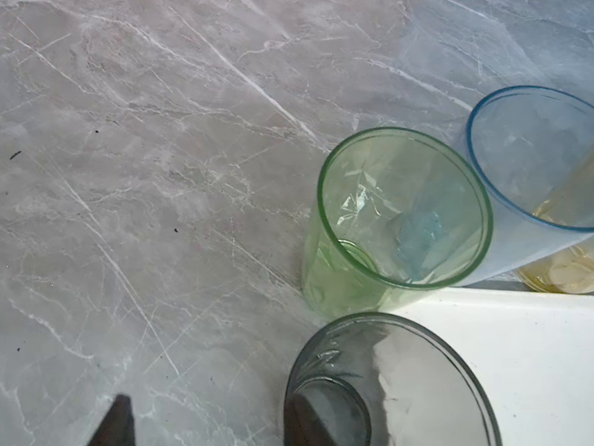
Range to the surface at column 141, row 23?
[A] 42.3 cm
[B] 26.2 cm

[A] 42.3 cm

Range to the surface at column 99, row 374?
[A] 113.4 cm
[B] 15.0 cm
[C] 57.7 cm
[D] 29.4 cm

[D] 29.4 cm

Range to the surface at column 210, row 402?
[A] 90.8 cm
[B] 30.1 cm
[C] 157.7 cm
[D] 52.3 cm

[B] 30.1 cm

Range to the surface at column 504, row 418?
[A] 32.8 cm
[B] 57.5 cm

[A] 32.8 cm

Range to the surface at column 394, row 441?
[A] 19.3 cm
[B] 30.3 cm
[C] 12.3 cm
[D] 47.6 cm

[B] 30.3 cm

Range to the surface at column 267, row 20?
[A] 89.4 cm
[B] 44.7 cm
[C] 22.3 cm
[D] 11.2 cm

[B] 44.7 cm

